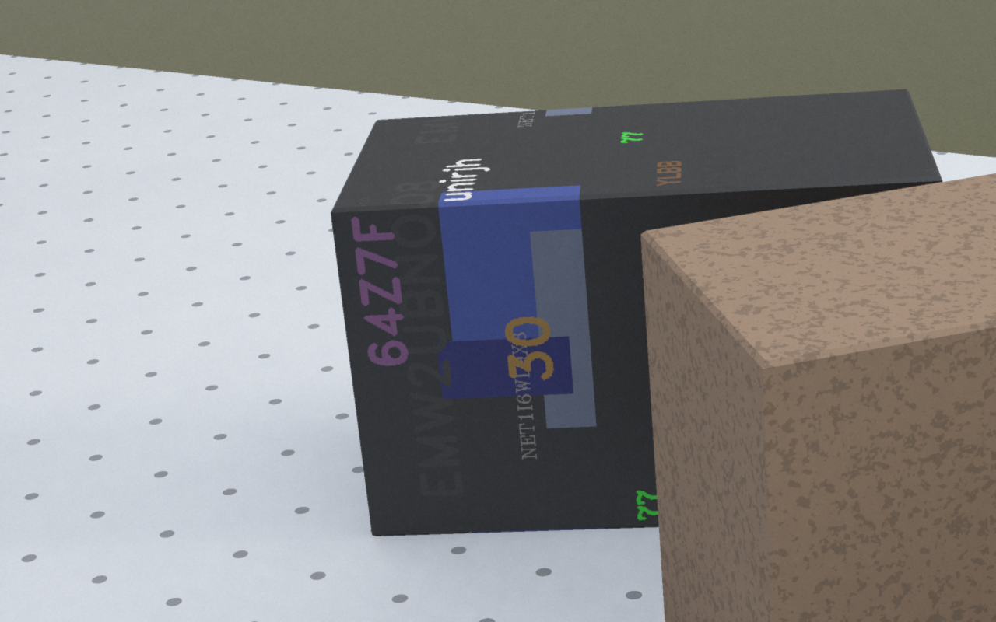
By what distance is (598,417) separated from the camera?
16.14 inches

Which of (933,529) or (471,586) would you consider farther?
(471,586)

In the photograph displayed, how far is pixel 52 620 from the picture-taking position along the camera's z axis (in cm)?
40.6

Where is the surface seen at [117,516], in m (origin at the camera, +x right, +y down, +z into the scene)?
(-0.089, 0.048, 0.447)

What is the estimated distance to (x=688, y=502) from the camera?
33.0cm

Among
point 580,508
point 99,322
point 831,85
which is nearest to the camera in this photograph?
point 580,508

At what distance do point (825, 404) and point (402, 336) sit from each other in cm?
14.3

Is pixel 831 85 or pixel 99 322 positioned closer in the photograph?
pixel 99 322

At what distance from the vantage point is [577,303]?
40.0 centimetres

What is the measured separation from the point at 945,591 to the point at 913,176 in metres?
0.11

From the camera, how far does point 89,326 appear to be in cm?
55.8

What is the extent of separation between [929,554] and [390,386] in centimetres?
14.9

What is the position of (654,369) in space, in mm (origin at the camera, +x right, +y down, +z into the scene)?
(28, 10, 337)

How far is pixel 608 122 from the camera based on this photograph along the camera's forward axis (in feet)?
1.43

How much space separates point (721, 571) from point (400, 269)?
11.4cm

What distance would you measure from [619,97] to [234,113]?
2439 mm

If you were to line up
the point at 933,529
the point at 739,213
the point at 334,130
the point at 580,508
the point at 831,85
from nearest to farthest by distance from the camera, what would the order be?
1. the point at 933,529
2. the point at 739,213
3. the point at 580,508
4. the point at 334,130
5. the point at 831,85

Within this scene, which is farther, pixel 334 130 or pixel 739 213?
pixel 334 130

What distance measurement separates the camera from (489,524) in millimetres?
423

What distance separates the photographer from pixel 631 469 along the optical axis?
41.4cm

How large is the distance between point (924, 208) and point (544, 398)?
0.11m

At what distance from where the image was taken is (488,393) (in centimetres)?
41.0

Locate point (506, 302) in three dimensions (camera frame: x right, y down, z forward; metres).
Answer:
(0.002, -0.002, 0.401)
